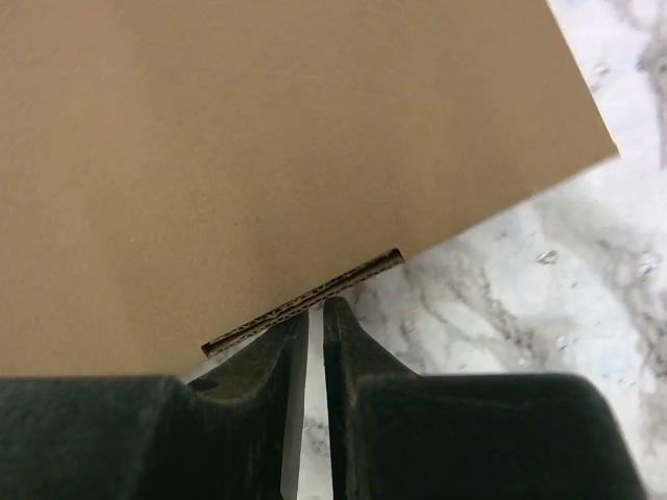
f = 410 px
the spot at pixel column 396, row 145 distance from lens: 94 mm
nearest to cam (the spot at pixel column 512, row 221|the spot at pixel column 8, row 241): the spot at pixel column 8, row 241
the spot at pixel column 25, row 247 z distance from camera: 115 mm
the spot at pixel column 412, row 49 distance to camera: 91 mm
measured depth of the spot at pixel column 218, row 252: 110 mm
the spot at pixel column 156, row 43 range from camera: 111 mm
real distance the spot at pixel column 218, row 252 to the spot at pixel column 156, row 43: 60 mm
